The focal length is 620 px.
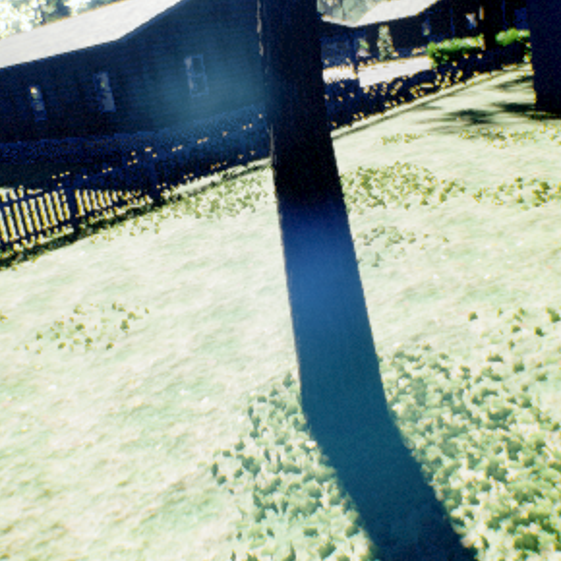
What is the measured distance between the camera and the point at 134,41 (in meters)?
21.0

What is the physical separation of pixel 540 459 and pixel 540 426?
1.15ft

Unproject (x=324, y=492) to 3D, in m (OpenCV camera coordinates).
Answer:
(0.30, 1.49, 4.87)

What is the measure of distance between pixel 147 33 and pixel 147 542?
20202 millimetres

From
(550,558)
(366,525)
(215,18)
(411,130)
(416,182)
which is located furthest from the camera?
(215,18)

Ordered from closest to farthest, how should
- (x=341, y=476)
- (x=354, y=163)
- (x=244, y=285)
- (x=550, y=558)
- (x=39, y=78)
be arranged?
(x=550, y=558) → (x=341, y=476) → (x=244, y=285) → (x=354, y=163) → (x=39, y=78)

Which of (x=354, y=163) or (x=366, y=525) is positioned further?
(x=354, y=163)

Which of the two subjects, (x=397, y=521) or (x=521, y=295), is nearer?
(x=397, y=521)

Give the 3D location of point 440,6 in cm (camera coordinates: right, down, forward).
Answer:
(1578, -2729, 5844)

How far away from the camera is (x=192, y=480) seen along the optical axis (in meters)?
5.22

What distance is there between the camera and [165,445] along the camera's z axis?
570 cm

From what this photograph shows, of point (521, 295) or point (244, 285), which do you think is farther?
point (244, 285)

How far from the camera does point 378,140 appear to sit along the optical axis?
1878cm

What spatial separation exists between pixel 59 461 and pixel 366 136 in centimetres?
1620

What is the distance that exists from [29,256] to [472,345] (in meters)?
9.00

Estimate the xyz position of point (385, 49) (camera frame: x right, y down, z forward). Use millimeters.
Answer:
(10499, -23340, 59502)

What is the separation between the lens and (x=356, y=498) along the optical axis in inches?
186

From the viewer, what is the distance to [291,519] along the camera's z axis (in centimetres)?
462

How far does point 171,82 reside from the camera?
73.5ft

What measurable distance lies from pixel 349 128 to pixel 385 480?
1878cm

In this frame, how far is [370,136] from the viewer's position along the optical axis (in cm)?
1972

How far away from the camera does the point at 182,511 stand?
16.1 feet

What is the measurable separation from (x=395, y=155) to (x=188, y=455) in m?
12.2
